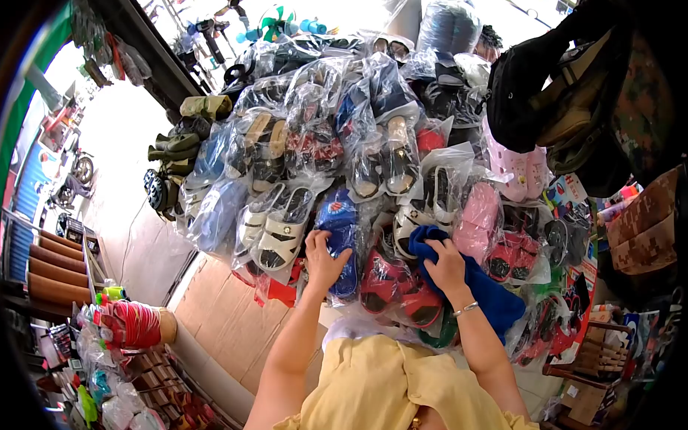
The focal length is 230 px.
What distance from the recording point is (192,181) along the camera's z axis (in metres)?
0.673

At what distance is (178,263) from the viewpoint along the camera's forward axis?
147.1cm

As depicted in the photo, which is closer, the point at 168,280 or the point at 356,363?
the point at 356,363

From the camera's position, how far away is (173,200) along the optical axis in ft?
2.187

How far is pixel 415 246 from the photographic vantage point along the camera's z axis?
1.572 feet

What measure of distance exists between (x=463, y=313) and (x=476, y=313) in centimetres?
2.6

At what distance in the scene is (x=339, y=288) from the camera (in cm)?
50.2

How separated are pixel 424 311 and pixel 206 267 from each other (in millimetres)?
1573

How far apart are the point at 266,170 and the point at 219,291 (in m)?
1.237

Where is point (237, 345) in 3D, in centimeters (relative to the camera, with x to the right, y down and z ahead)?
(-70.6, 86.0, 121.3)

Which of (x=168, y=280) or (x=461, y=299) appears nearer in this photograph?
(x=461, y=299)

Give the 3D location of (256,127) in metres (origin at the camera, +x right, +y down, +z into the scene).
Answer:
(-0.271, -0.272, 0.634)

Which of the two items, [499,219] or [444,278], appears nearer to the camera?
[444,278]

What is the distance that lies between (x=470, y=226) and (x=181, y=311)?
1.941 meters

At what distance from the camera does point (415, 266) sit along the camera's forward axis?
20.10 inches

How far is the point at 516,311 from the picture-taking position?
424 mm

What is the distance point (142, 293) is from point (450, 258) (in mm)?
2266

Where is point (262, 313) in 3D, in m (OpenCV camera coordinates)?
(-0.523, 0.633, 1.304)

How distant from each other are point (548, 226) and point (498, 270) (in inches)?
10.21

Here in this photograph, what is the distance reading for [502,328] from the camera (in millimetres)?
438

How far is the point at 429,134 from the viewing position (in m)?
0.574

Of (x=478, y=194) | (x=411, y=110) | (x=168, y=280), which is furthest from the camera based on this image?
(x=168, y=280)

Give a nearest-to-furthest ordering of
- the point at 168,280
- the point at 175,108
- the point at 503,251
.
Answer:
the point at 503,251 → the point at 175,108 → the point at 168,280
